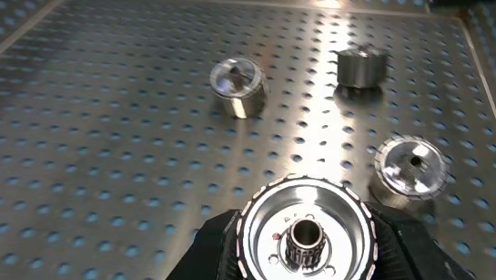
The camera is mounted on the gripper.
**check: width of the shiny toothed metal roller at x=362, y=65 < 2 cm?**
no

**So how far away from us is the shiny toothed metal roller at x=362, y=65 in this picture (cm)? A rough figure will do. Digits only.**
24

